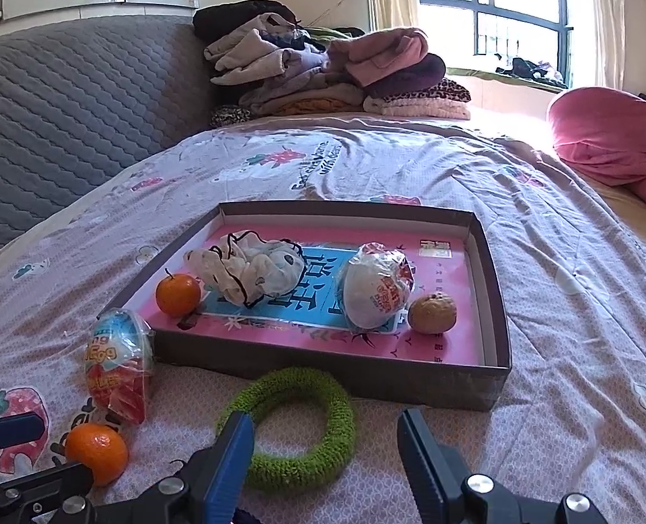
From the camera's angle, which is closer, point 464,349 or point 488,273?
point 464,349

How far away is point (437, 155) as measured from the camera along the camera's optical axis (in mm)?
611

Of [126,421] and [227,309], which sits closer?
[126,421]

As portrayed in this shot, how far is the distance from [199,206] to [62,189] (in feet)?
1.720

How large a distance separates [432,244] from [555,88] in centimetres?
288.4

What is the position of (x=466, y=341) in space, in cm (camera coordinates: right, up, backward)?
(10.0, -5.3, -22.0)

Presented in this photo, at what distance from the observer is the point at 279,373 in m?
0.189

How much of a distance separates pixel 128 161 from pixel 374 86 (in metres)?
0.837

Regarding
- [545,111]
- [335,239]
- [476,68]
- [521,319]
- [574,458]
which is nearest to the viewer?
[574,458]

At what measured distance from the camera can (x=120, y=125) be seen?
0.869 meters

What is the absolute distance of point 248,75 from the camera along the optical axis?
1.165 m

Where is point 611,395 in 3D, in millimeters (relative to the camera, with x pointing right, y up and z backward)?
(202, -80, -163)

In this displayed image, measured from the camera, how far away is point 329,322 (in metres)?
0.252

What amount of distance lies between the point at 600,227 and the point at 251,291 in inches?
18.07

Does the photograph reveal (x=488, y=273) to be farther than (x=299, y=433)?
Yes

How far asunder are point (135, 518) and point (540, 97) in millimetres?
3118

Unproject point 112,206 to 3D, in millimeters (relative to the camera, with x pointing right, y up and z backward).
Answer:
(-390, 123, -557)

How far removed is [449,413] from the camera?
180 mm

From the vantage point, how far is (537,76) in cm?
221.0

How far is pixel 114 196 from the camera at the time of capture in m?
0.612

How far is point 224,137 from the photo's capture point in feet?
2.848

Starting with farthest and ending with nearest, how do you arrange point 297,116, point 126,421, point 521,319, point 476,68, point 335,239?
1. point 476,68
2. point 297,116
3. point 335,239
4. point 521,319
5. point 126,421

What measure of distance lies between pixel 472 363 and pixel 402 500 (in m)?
0.103
